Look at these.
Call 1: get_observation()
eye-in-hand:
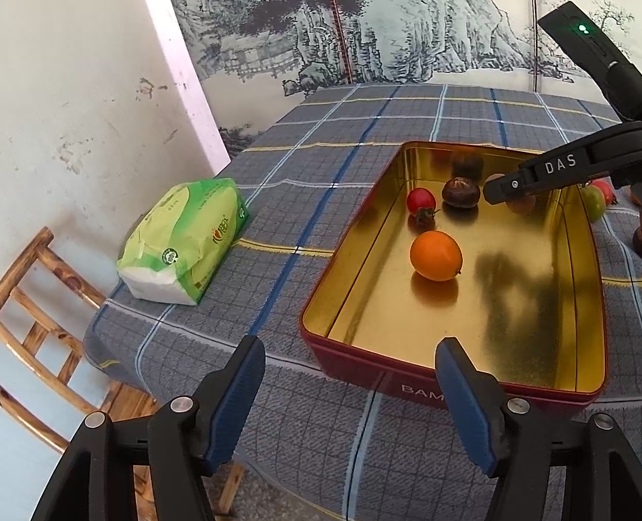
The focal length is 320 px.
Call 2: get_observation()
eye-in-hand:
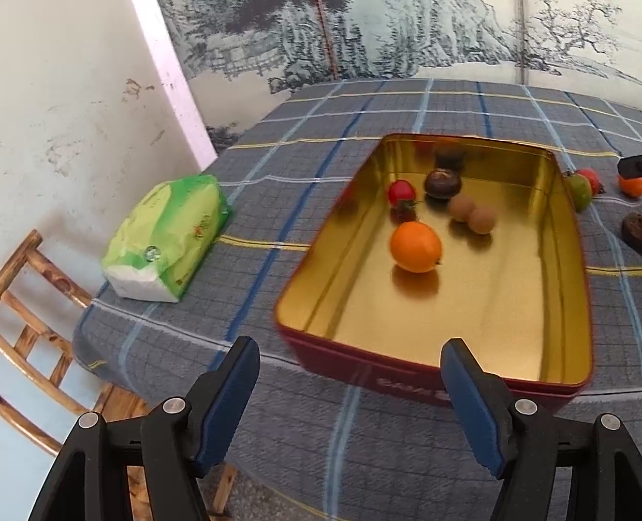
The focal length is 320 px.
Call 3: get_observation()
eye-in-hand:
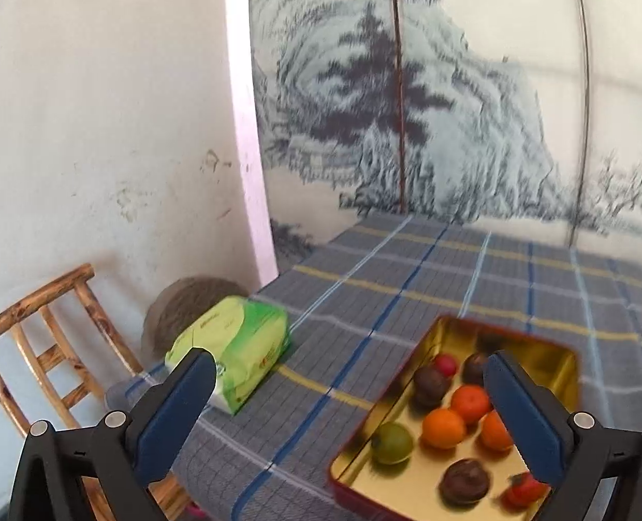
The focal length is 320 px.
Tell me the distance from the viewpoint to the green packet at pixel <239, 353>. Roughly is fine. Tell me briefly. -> The camera is 32 cm from the green packet at pixel <239, 353>.
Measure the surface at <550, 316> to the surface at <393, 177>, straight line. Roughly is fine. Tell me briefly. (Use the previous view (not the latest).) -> approx 21 cm
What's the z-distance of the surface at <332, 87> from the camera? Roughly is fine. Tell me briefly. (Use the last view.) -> I'd say 81 cm.
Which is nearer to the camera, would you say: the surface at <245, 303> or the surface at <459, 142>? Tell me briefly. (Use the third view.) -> The surface at <245, 303> is nearer.
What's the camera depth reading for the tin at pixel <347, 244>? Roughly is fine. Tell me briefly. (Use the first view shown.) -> About 22 cm from the camera.
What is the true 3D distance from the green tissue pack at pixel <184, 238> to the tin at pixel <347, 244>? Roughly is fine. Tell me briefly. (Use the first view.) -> About 15 cm apart.
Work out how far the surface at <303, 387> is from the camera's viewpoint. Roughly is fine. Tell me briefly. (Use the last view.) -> 33 cm from the camera.
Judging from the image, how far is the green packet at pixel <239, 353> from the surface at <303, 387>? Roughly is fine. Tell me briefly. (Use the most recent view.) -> approx 8 cm
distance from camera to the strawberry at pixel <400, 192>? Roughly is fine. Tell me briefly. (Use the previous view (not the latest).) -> The depth is 27 cm.
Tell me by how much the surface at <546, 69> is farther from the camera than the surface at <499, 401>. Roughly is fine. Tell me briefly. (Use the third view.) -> That's about 42 cm.
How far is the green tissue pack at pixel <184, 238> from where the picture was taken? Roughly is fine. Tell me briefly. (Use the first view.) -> Estimated at 27 cm.
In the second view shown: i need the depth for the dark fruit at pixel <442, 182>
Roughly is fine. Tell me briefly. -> Around 27 cm.
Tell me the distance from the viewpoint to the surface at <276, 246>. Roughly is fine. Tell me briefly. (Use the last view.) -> The surface at <276, 246> sits about 118 cm away.
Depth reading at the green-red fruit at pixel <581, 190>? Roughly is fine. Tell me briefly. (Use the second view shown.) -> Depth: 22 cm.
